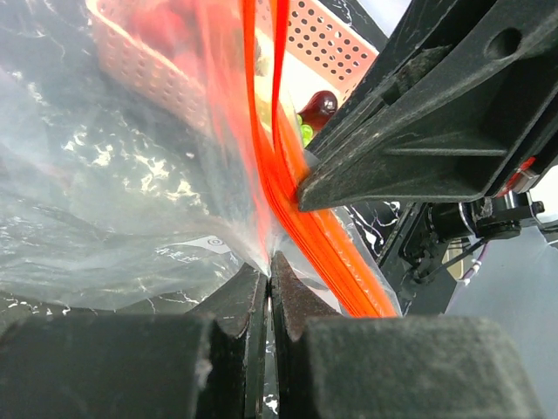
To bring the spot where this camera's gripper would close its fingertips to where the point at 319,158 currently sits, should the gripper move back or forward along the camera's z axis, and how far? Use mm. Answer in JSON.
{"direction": "back", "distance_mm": 22}

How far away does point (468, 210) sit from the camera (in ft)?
1.531

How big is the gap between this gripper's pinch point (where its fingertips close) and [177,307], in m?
0.211

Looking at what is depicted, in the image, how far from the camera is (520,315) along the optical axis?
58.2 cm

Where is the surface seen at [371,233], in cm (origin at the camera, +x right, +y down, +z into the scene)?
(13.6, 3.0, 47.0)

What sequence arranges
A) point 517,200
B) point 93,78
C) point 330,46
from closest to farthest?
1. point 93,78
2. point 517,200
3. point 330,46

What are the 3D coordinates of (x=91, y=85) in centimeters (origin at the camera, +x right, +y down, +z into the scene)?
(-18.6, -13.1, 34.9)

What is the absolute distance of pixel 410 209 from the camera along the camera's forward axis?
1.694 ft

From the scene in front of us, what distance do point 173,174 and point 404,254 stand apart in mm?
329

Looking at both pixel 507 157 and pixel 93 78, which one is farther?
pixel 93 78

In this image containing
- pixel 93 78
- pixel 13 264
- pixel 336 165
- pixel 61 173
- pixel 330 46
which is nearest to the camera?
pixel 336 165

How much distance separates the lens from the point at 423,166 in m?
0.134

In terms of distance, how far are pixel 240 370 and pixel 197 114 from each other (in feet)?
1.128

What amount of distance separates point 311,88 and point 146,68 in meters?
0.230

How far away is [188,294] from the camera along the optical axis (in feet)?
1.105

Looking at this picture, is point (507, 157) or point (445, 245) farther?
point (445, 245)

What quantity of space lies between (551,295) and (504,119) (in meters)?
0.718

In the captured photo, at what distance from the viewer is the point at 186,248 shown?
1.138ft

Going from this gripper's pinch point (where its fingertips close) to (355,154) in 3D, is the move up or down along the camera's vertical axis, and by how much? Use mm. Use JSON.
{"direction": "up", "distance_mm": 38}

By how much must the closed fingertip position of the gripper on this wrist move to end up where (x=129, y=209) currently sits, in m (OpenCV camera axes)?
(-0.139, -0.021, 0.186)

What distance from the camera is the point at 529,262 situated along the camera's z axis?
642mm

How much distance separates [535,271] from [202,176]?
0.658m

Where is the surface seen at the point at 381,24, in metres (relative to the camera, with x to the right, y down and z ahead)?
(0.199, -0.344, 0.620)

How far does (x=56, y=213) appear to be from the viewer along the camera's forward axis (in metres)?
0.308

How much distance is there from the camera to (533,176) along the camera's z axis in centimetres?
13.4

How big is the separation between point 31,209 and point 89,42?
177mm
